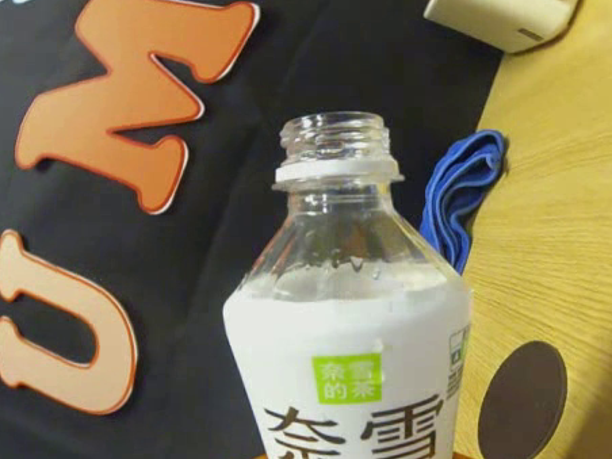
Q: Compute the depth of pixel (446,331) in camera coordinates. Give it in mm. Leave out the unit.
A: 82
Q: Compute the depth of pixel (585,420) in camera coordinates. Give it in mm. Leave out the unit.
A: 161
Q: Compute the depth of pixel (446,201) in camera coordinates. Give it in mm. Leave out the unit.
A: 462
